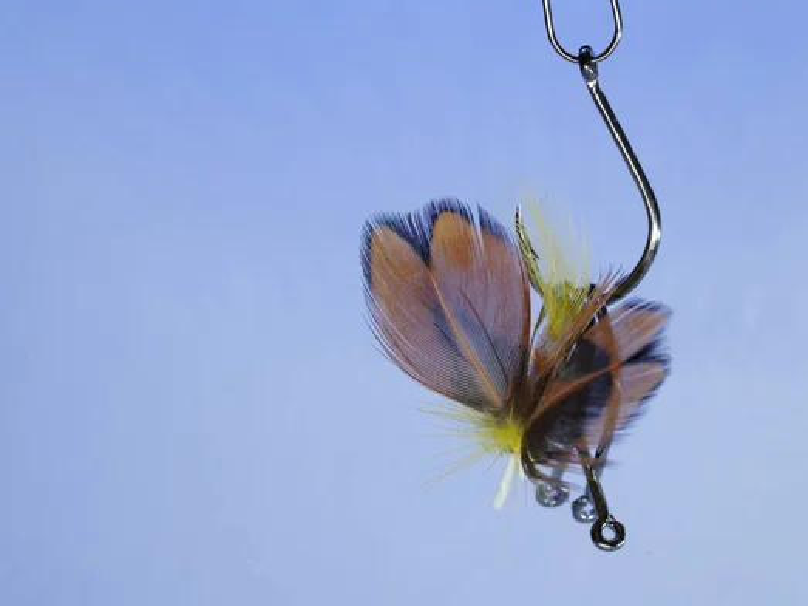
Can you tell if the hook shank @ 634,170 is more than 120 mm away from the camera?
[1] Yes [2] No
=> 1
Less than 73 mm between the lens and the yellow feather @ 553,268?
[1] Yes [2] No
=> 2
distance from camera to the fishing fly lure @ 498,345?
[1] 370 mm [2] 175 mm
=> 2
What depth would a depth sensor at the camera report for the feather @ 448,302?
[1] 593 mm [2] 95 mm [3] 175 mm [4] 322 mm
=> 3
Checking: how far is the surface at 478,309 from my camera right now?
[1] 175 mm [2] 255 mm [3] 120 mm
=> 1
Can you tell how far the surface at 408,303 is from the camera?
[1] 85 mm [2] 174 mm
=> 2
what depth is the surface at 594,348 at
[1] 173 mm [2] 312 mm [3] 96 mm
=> 1
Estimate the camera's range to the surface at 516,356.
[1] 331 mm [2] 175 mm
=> 2
